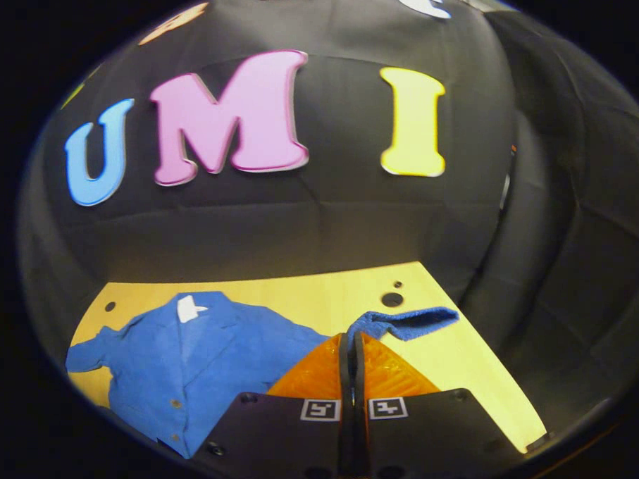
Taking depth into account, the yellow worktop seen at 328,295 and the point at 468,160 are 51.0 centimetres apart.
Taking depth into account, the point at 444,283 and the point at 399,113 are 59.6 centimetres apart.
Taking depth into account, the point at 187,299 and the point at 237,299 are 15.2 centimetres apart.
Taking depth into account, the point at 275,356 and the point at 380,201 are 41.7 centimetres apart.
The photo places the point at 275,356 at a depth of 33.5 centimetres.
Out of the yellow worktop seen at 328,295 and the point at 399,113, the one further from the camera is the yellow worktop seen at 328,295.
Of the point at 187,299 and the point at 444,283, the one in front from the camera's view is the point at 187,299.
